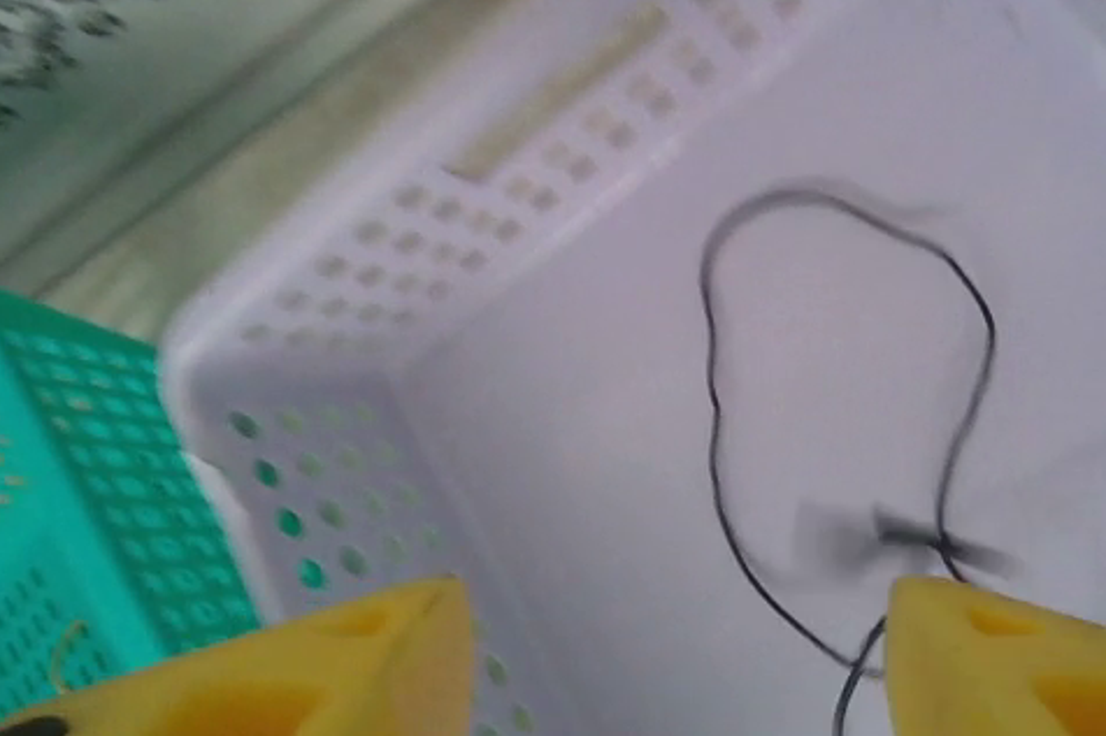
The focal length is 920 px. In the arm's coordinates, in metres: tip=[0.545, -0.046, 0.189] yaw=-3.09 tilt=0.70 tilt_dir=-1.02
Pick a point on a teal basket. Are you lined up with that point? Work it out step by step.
Teal basket: pixel (82, 567)
Going straight down, the gripper lands at: (905, 491)
Error right in the image: about -0.172 m
Error up in the image: about -0.013 m
Image right, in the arm's axes = (cos(yaw), sin(yaw)) = (cos(-3.09), sin(-3.09)) = (-0.999, -0.052)
Image up, in the arm's axes = (-sin(yaw), cos(yaw)) = (0.052, -0.999)
Move = error right * image right + error up * image up = -0.172 * (-0.999, -0.052) + (-0.013) * (0.052, -0.999) = (0.171, 0.022) m
New position = tip + move = (0.545, -0.046) + (0.171, 0.022) = (0.716, -0.024) m
Length of the move = sqrt(0.171^2 + 0.022^2) = 0.172 m
Lined up (within 0.02 m)? 0.172 >= 0.02, so no
